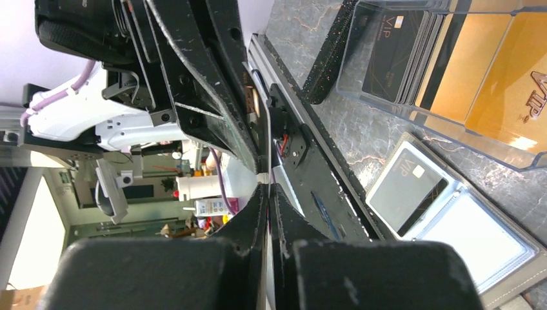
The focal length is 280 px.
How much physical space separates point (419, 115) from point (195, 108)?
0.753 ft

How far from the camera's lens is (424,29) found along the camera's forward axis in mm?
260

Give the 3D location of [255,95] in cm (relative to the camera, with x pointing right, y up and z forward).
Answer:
(-0.9, 3.4, 15.6)

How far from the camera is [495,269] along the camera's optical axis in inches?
8.54

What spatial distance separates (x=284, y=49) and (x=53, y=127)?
41.7cm

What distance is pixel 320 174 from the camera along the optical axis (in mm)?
453

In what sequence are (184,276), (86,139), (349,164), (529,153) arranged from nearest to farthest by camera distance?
1. (184,276)
2. (529,153)
3. (349,164)
4. (86,139)

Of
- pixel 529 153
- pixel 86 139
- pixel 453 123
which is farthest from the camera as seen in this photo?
pixel 86 139

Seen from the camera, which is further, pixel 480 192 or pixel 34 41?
pixel 34 41

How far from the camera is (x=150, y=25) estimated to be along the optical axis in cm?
16.1

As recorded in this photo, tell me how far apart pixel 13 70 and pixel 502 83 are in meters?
0.81

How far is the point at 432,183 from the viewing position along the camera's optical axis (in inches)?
10.59

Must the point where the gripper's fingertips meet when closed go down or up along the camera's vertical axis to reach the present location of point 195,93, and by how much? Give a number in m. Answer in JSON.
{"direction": "up", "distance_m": 0.058}

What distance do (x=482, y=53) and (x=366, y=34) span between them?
0.506ft

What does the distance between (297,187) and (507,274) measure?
0.34 m

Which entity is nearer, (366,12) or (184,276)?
(184,276)

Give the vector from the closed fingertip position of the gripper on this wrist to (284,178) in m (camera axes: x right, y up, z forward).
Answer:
(0.026, -0.029, 0.422)

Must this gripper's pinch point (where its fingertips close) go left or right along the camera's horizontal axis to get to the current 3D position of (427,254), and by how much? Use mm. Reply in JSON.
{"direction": "right", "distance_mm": 20}

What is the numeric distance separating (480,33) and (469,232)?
6.57 inches

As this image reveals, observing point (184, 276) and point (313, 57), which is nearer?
point (184, 276)

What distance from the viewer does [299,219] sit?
0.09 meters

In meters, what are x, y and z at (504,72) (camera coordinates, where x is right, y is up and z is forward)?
(0.169, 0.061, 0.200)

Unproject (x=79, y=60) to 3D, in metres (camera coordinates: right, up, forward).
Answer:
(-0.433, 0.215, 0.621)

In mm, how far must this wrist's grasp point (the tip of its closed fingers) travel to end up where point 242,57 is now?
77

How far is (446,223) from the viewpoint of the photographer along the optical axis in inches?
10.10

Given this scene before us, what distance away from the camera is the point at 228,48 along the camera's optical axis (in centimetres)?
16.0

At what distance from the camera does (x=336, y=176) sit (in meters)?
0.42
